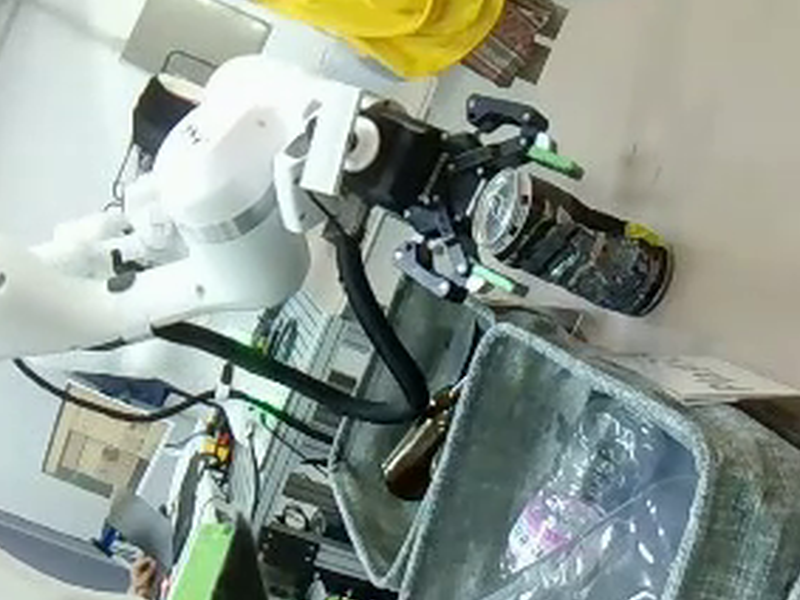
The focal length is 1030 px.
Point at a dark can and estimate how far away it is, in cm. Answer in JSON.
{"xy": [535, 225], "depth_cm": 63.8}
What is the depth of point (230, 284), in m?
0.801
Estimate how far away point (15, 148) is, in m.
5.067
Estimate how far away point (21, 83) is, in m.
5.070
